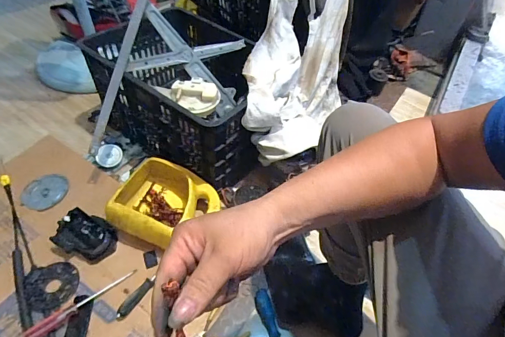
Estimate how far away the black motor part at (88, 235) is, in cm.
70.9
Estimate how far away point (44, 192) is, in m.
0.81
